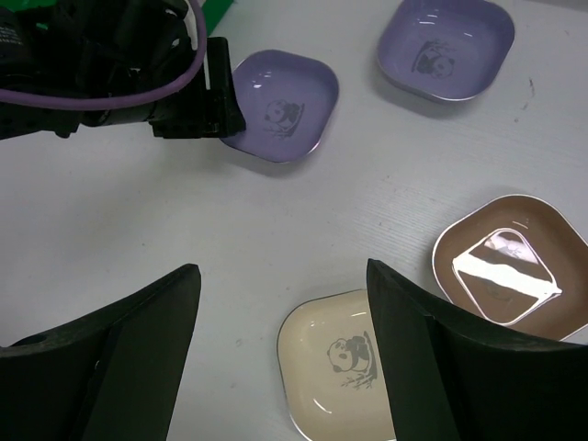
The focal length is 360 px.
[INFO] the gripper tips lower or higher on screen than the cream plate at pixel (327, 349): higher
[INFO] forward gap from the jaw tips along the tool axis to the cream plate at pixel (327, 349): 0.067 m
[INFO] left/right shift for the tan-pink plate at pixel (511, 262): right 0.236 m
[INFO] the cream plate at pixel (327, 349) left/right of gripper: right
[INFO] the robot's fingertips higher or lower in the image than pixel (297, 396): higher
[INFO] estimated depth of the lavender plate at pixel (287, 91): 0.471 m
